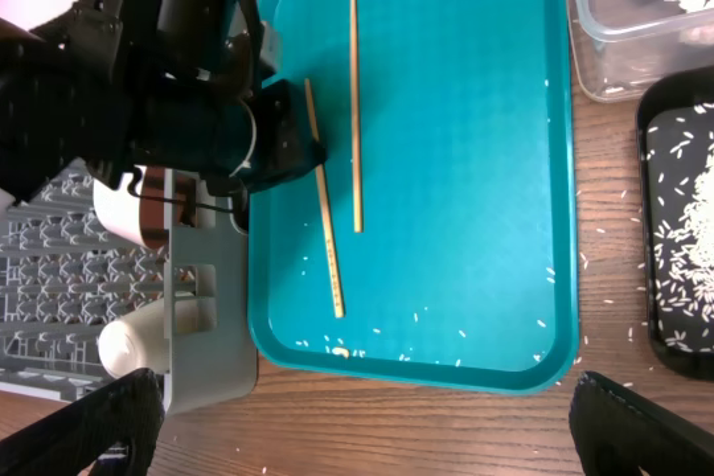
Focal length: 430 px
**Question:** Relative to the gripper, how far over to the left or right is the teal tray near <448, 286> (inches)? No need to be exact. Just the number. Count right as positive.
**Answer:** 3

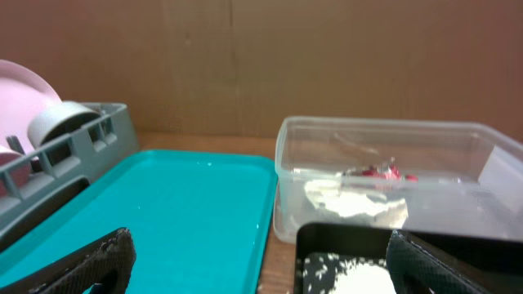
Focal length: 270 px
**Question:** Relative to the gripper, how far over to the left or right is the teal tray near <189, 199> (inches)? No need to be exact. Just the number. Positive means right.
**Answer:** -4

